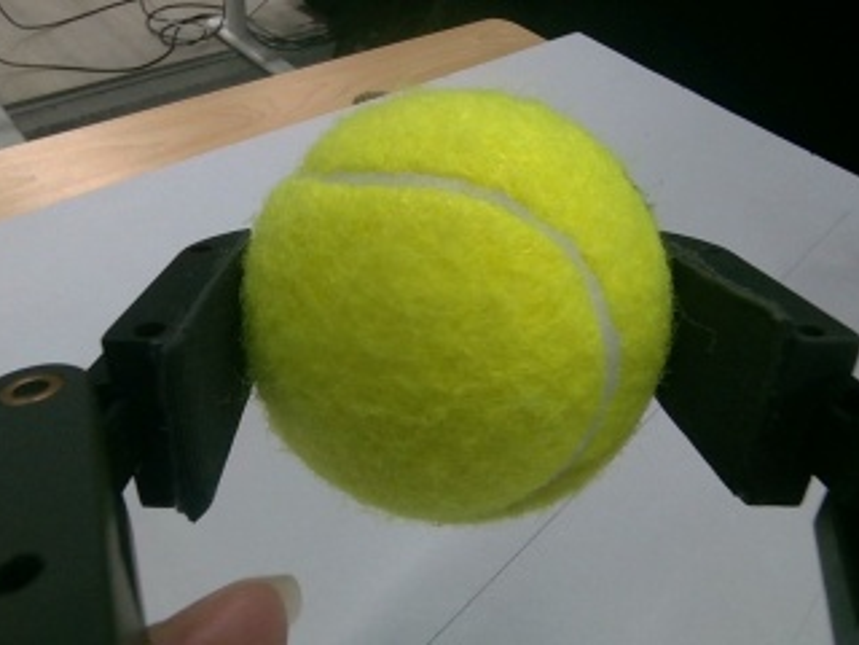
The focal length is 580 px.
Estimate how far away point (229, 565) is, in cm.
20.9
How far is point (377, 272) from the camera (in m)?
0.079
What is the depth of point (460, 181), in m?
0.079
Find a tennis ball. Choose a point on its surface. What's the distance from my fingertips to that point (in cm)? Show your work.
Where the fingertips would meet: pixel (436, 297), depth: about 10.8 cm
Tennis ball: pixel (460, 286), depth: about 7.7 cm
Ahead = object depth - fingertip depth = 7.7 - 10.8 = -3.1 cm
Right of the fingertips: about 0.2 cm
Down from the fingertips: about 0.0 cm
Distance = sqrt(ahead^2 + right^2 + down^2) = sqrt((-3.1)^2 + 0.2^2 + 0.0^2) = 3.1 cm
